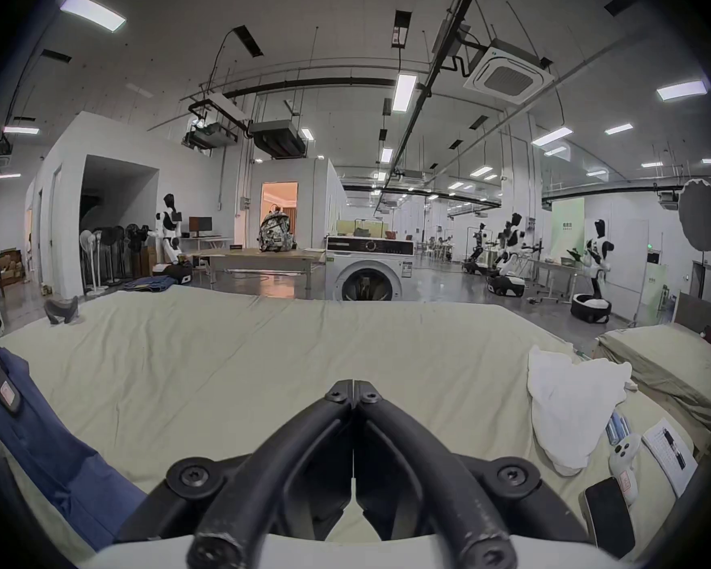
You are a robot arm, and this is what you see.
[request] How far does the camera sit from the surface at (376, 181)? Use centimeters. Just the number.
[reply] 767.9
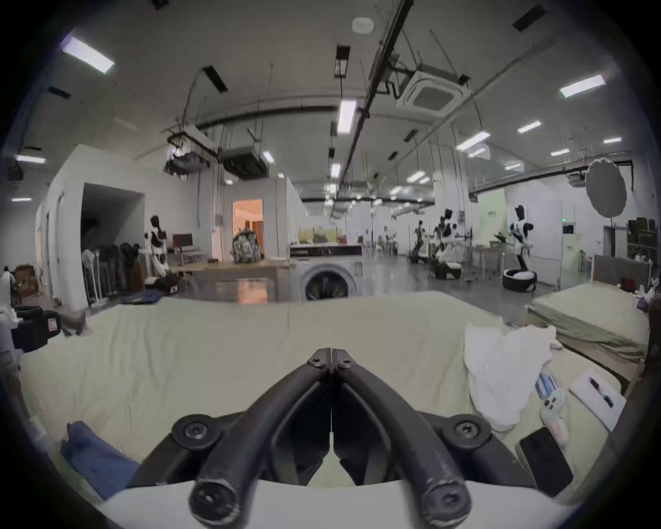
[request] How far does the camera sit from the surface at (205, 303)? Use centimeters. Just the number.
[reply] 92.9
